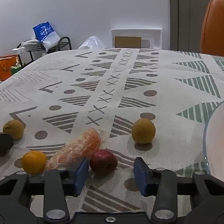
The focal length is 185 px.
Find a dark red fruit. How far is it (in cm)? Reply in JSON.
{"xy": [104, 162], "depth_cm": 15.9}
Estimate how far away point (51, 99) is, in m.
0.277
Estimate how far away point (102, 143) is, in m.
0.199
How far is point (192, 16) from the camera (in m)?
1.278
